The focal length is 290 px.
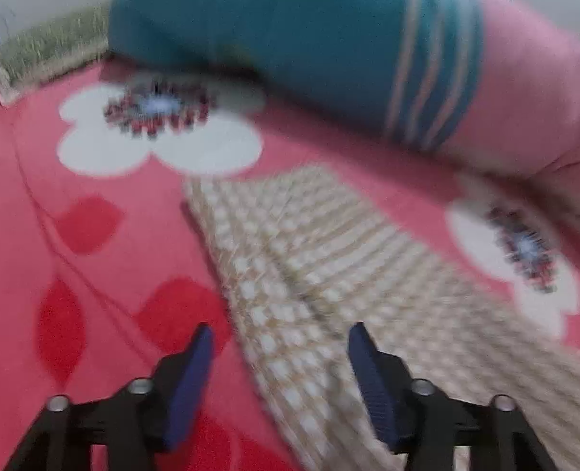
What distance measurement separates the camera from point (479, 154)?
29.3cm

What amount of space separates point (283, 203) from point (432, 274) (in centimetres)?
10.4

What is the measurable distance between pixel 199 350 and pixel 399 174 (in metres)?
0.243

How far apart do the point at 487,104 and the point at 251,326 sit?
11.16 inches

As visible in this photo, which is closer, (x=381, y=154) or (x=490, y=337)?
(x=490, y=337)

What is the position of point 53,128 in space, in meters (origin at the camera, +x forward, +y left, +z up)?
(0.207, 0.230, 0.113)

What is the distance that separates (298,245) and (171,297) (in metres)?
0.075

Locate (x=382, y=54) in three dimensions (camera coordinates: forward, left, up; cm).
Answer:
(21.3, -8.1, 15.9)

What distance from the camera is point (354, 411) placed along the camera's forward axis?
112mm

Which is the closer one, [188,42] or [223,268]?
[223,268]

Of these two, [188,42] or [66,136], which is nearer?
[66,136]

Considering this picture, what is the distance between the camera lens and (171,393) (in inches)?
2.62

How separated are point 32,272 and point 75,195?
6.4cm

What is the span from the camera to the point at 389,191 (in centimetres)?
24.4

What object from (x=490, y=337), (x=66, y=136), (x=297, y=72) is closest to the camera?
(x=490, y=337)

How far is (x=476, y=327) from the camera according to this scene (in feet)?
0.465

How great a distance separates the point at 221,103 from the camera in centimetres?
28.1

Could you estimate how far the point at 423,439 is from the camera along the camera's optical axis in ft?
0.176

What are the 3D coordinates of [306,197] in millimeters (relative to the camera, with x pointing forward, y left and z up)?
(192, -11, 25)

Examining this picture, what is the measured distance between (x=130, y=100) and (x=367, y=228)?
0.277 metres

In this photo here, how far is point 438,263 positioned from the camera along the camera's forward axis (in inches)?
6.91

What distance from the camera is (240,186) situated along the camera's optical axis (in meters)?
0.187

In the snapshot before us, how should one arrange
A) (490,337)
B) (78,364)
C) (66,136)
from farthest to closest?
(66,136)
(490,337)
(78,364)
